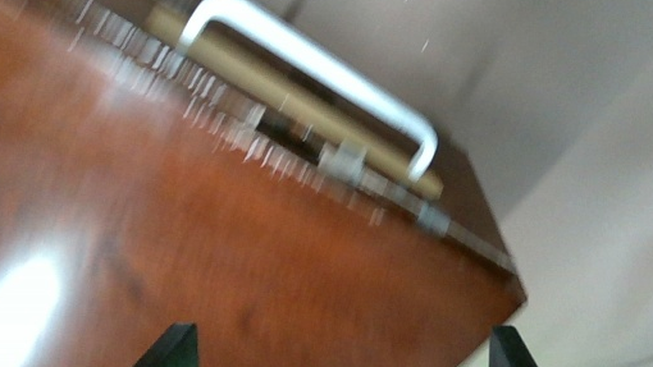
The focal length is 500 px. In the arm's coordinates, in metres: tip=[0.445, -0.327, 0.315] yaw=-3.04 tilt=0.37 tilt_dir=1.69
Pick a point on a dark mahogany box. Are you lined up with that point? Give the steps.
Dark mahogany box: pixel (156, 261)
Where the gripper would land: (355, 162)
Offset right in the picture ≈ -0.113 m
Offset up in the picture ≈ -0.049 m
Picture right, in the arm's axes = (cos(yaw), sin(yaw)) = (cos(-3.04), sin(-3.04)) = (-0.995, -0.101)
Picture up, in the arm's axes = (-sin(yaw), cos(yaw)) = (0.101, -0.995)
Move = offset right × picture right + offset up × picture up = -0.113 × (-0.995, -0.101) + (-0.049) × (0.101, -0.995) = (0.107, 0.060) m
New position = tip + move = (0.445, -0.327) + (0.107, 0.060) = (0.552, -0.267) m
Distance to move = √(0.107² + 0.060²) = 0.123 m
Lined up (within 0.02 m)? 0.123 ≥ 0.02, so no
